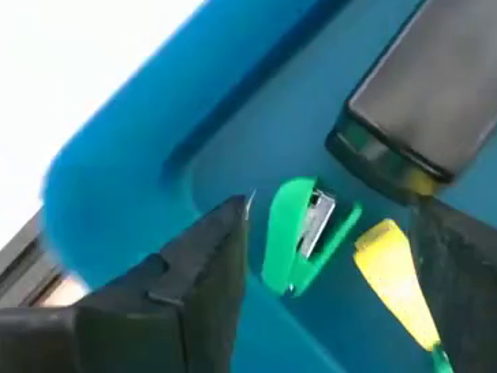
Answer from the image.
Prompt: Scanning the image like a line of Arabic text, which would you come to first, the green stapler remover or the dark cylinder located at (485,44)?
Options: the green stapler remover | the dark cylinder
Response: the dark cylinder

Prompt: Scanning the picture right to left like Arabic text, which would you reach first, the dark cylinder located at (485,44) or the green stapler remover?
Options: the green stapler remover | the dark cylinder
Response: the dark cylinder

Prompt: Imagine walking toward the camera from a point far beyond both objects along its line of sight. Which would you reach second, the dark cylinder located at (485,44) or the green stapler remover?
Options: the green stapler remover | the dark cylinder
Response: the dark cylinder

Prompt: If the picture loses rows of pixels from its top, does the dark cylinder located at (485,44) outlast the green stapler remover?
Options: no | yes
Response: no

